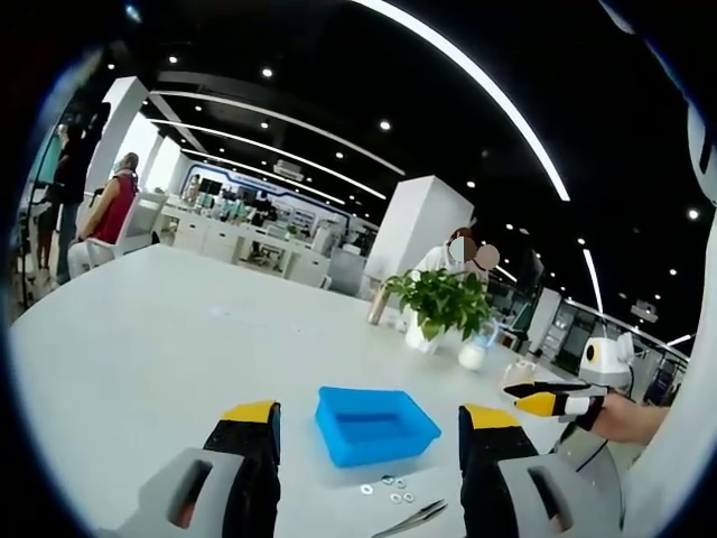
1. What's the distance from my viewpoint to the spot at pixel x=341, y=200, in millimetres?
4737 millimetres.
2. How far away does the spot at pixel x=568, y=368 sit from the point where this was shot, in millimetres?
3751 millimetres.
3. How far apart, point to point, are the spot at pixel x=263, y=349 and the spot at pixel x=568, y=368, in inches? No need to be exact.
231 inches.
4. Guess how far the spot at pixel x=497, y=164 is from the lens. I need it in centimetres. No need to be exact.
215 centimetres.
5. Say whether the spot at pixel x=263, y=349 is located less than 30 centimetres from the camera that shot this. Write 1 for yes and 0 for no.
0
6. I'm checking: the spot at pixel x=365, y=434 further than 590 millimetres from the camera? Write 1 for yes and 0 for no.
0
